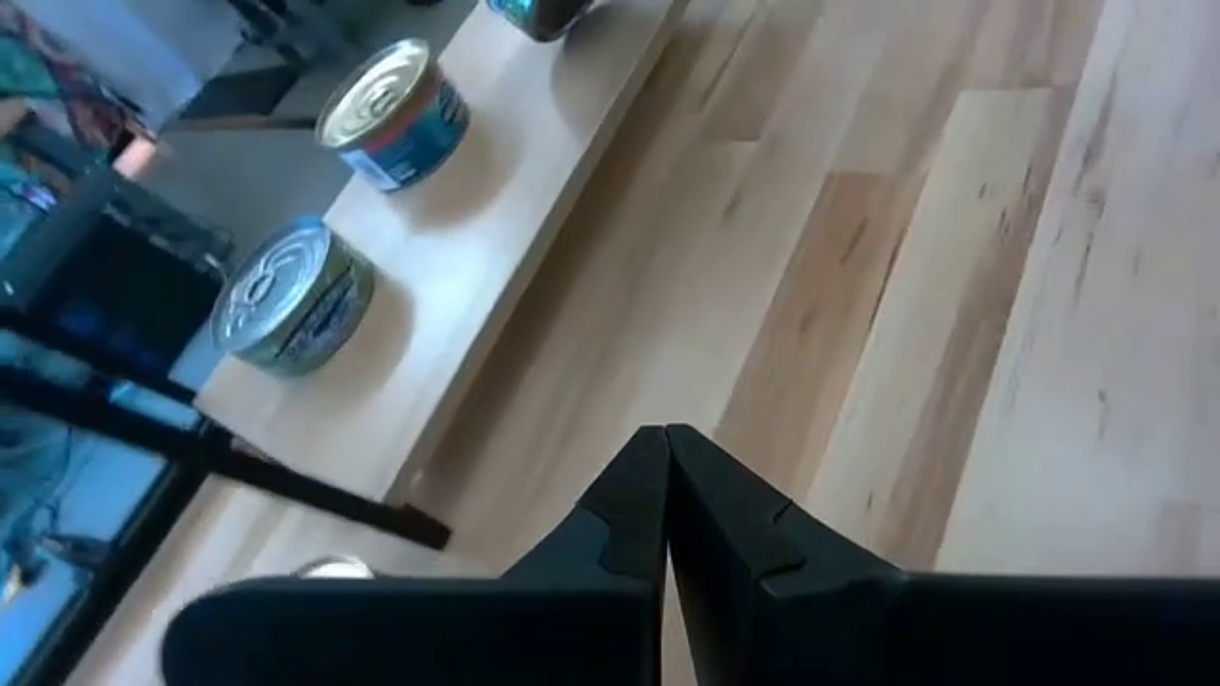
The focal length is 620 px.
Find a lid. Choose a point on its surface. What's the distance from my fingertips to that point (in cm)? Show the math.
Where the fingertips would meet: at (671, 456), depth ≈ 11.0 cm
Lid: at (374, 92), depth ≈ 36.6 cm
Forward = object depth - fingertip depth = 36.6 - 11.0 = 25.6 cm
Right of the fingertips ≈ -15.3 cm
Down from the fingertips ≈ -17.2 cm
Total distance = √(forward² + right² + down²) = √(25.6² + (-15.3)² + (-17.2)²) = 34.4 cm
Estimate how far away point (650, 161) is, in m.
0.355
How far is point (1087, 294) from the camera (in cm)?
21.1
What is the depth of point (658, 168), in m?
0.349
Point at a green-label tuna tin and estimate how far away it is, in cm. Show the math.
Pixel: (298, 292)
Edges: (239, 357), (349, 248)
Span in the image = √((349 - 239)² + (357 - 248)²) = 155 px
Real span ≈ 7.8 cm
Depth = focal length × real span / span in the image = 620 × 7.8 / 155 = 31.2 cm
